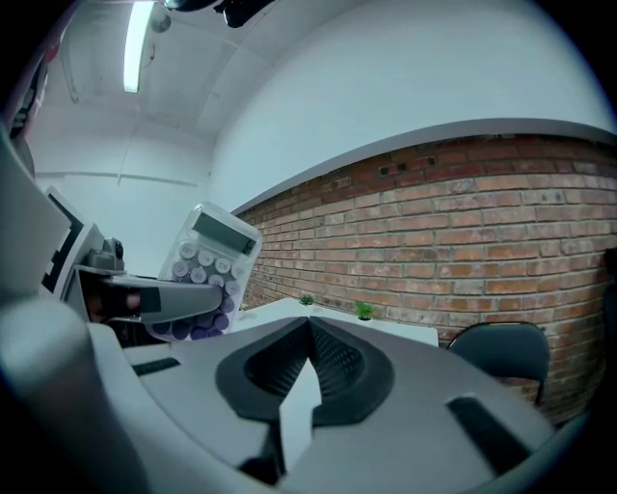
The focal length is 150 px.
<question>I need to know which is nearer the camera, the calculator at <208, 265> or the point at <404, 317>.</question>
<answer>calculator at <208, 265></answer>
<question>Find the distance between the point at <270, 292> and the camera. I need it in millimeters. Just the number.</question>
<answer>1028</answer>
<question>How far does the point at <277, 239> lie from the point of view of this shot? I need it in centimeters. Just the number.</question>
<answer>98.0</answer>
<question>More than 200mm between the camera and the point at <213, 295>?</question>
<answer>Nope.</answer>
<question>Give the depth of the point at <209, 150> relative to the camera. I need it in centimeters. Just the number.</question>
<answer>190.8</answer>
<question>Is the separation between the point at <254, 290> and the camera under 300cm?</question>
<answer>Yep.</answer>
